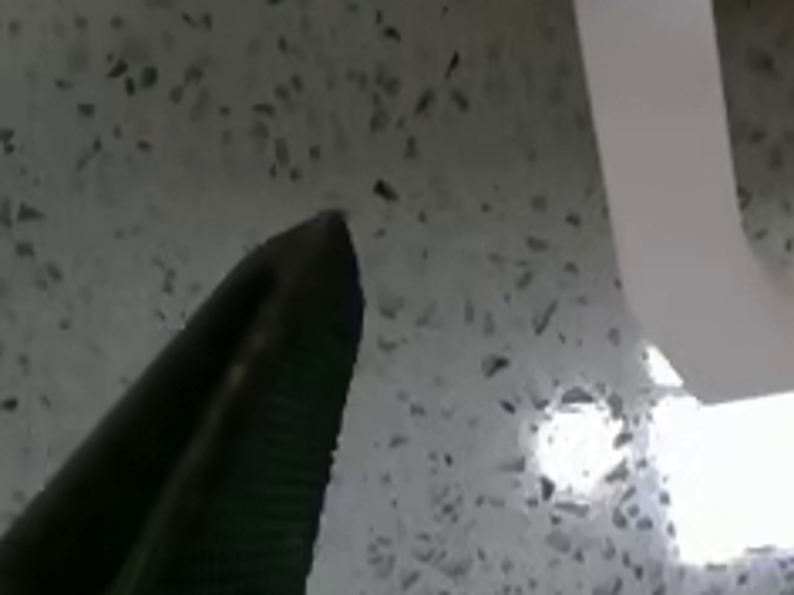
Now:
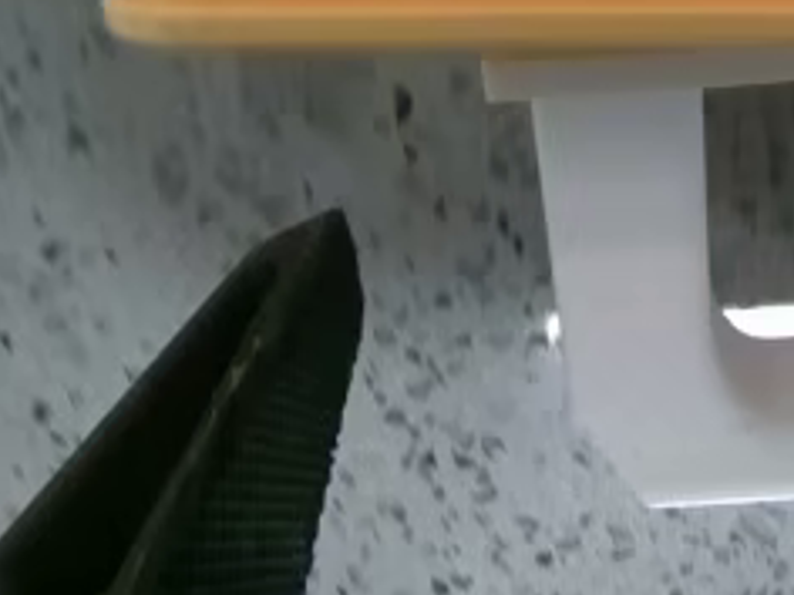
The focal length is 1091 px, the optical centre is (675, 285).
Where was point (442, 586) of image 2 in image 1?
out of view
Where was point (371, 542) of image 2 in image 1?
out of view
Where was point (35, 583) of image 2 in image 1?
on the gripper
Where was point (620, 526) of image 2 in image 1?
out of view
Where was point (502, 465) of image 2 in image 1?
out of view
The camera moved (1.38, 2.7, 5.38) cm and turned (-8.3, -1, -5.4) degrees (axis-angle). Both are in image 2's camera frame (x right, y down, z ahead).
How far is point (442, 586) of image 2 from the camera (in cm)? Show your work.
Same point in image 1: out of view, so can't triangulate
Estimated depth ≈ 15.4 cm
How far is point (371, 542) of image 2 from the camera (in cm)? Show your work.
Same point in image 1: out of view, so can't triangulate
Estimated depth ≈ 15.0 cm
